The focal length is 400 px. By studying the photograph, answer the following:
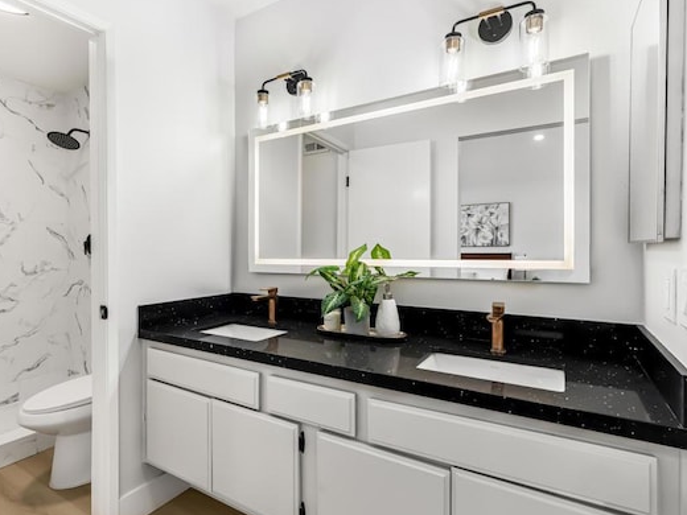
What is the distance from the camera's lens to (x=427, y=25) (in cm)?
166

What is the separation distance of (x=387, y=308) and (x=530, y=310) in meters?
0.52

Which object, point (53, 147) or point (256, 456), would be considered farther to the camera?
point (53, 147)

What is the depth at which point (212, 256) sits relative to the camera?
2.14 meters

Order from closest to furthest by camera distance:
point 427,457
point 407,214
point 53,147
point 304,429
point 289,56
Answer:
point 427,457, point 304,429, point 407,214, point 289,56, point 53,147

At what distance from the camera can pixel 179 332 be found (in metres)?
1.72

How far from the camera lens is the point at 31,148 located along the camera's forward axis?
9.19 ft

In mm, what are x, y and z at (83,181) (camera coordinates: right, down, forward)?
(-1952, -570, 2915)

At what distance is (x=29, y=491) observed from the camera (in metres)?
1.90

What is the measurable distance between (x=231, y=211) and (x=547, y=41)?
168cm

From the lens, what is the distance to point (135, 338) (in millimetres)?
1753

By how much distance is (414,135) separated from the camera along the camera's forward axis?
1689mm

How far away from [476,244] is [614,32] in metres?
0.83

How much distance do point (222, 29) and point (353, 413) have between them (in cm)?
211

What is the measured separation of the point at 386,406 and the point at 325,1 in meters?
1.87

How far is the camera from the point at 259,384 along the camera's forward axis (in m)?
1.42

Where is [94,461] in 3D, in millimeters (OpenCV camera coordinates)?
(-1072, 877, 1688)

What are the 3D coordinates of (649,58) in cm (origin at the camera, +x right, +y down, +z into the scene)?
(81, -53, 107)

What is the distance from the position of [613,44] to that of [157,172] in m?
1.86

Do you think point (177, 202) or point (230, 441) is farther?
point (177, 202)

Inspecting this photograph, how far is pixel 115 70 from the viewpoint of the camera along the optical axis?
163cm

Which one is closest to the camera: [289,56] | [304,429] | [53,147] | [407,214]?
[304,429]
